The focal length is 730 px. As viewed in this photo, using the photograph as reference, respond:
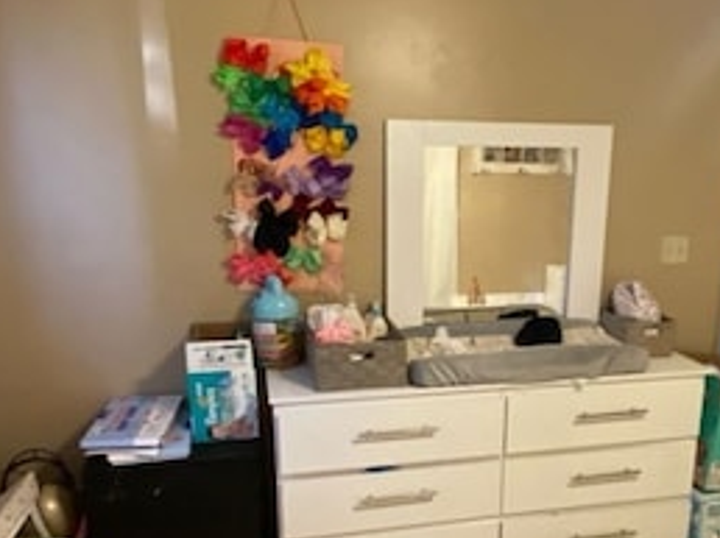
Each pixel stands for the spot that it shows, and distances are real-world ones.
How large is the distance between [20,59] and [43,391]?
101 centimetres

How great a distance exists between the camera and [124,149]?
2396 mm

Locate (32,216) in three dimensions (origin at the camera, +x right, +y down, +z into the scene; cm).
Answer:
(-98, -14, 239)

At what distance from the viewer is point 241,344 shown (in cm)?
217

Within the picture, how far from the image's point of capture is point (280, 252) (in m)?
2.46

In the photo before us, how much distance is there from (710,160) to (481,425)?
1.38 metres

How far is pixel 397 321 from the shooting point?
99.9 inches

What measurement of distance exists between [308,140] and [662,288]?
1442 millimetres

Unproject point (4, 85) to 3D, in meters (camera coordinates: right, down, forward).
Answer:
(-1.01, -0.51, 2.33)

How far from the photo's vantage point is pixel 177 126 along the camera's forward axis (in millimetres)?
2402

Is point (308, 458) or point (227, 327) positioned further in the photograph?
point (227, 327)

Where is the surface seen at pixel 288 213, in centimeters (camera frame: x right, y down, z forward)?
(-21, -16, 244)

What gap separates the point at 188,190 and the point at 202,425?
0.76 meters

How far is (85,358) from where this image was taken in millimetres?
2465

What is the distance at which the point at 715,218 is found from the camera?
2699 millimetres

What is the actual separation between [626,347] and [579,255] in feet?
1.57

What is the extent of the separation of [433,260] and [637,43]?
1.04m

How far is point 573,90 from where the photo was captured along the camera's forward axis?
2.57 meters

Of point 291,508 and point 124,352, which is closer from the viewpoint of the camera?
point 291,508

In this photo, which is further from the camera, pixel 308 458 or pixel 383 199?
pixel 383 199

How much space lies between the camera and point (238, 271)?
2.47 metres
